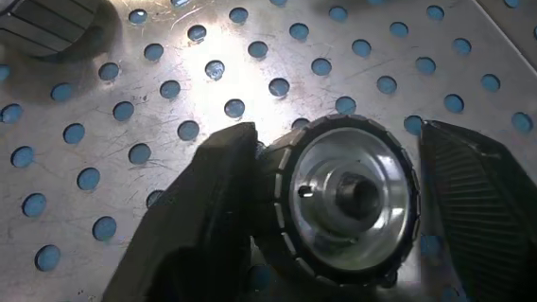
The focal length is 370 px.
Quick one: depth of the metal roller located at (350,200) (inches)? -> around 3.1 in
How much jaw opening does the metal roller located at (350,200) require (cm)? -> around 3.9 cm
